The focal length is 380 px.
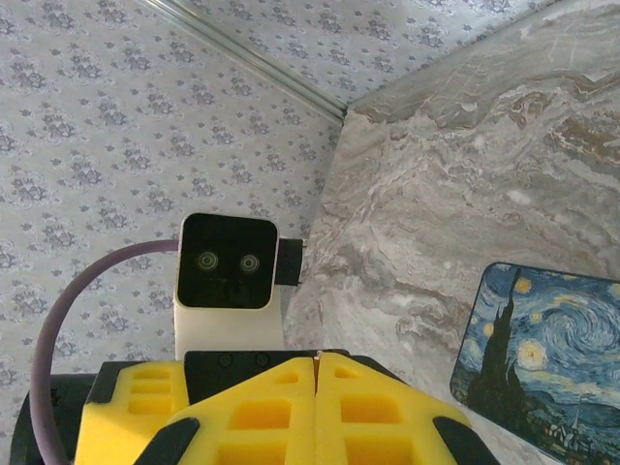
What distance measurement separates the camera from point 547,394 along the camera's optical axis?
27.0 cm

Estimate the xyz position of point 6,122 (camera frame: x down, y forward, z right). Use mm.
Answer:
(-177, 599, -487)

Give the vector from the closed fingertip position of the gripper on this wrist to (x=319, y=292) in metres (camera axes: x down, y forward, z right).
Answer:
(0.072, 0.598, 0.013)

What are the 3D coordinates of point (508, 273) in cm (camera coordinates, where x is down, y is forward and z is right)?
(3.5, 32.6, 17.1)

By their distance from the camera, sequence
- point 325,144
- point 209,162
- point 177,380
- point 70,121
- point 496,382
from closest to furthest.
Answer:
point 177,380, point 496,382, point 70,121, point 209,162, point 325,144

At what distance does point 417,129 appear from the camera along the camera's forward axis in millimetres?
622

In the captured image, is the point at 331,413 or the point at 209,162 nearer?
the point at 331,413

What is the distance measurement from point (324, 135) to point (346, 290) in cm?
43.2

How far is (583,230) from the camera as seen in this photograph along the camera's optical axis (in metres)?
0.358

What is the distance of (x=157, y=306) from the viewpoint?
71.0 cm

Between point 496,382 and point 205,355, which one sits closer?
point 205,355

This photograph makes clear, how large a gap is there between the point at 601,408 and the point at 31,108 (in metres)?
0.812

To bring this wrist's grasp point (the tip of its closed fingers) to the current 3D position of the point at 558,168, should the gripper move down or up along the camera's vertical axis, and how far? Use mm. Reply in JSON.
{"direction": "up", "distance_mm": 105}

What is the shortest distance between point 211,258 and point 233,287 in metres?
0.016

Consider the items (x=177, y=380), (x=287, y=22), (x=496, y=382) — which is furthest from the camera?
(x=287, y=22)

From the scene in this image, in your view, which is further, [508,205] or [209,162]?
[209,162]

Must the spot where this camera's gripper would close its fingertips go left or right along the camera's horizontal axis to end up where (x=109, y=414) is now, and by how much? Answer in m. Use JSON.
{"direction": "left", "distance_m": 0.051}

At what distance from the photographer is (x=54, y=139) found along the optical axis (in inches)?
24.83

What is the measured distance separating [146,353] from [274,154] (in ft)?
1.568

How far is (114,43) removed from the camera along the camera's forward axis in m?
0.680

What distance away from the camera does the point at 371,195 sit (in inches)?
26.13

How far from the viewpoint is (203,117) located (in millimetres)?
761

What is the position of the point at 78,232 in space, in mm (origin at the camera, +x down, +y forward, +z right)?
(0, 647, -401)

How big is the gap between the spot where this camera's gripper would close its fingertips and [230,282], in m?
0.084

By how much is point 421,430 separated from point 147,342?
2.419 feet

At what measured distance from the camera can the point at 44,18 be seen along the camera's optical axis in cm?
62.6

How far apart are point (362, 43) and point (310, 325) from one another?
1.706 feet
